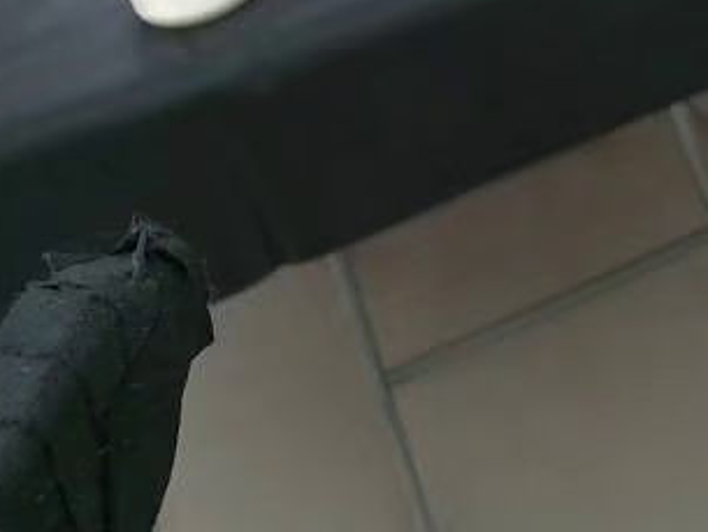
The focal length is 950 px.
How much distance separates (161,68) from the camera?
0.363 metres

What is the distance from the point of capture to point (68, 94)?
0.364m

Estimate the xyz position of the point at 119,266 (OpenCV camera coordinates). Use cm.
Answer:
(-2.1, 0.0, 9.0)

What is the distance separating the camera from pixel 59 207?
0.368m

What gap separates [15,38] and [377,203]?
17.0cm

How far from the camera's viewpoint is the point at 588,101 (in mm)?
402

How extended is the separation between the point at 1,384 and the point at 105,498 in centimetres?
1.4

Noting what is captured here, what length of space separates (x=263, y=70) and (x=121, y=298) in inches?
11.29

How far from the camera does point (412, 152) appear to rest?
1.290 feet

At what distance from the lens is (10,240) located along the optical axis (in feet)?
1.210

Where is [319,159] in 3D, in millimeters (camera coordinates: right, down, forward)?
(-14, -43, 384)

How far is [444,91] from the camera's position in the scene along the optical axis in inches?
15.06

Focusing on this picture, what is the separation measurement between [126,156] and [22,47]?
0.268 ft

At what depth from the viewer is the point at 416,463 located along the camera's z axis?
40.62 inches

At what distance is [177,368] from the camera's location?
0.098 meters

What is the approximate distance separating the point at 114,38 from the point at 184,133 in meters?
0.059

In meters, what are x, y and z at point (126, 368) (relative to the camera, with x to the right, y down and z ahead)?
(-0.019, 0.009, 0.085)
